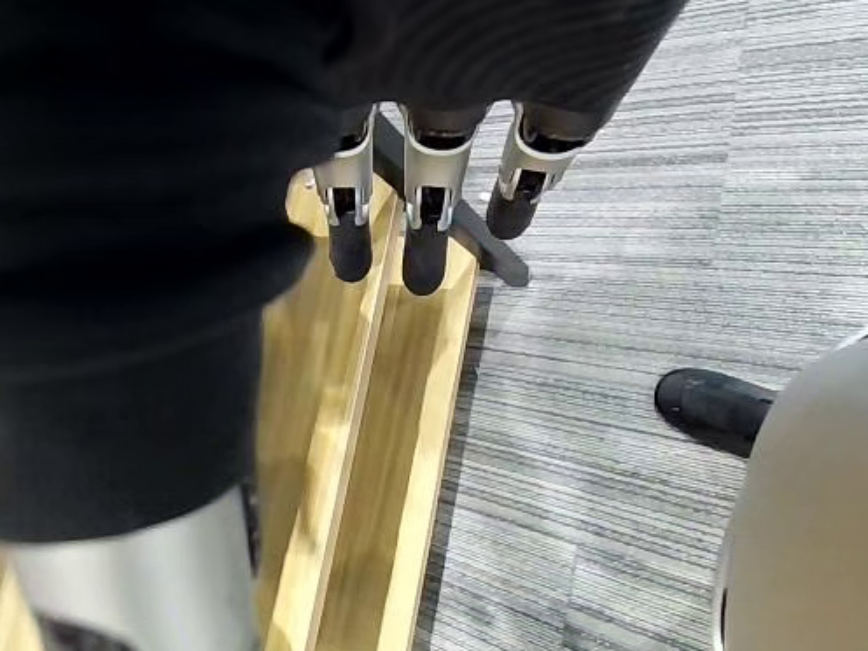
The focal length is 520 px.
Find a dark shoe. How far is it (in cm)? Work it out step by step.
Pixel: (720, 410)
Edge pixels: (698, 441), (721, 375)
Span in the image = sqrt((721 - 698)^2 + (441 - 375)^2) = 70 px
True span: about 6.4 cm
Distance from the camera = focal length * true span / span in the image = 520 * 6.4 / 70 = 47.5 cm
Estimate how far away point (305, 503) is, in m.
0.36
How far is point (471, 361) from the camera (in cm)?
60.9
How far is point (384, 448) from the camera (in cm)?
52.6
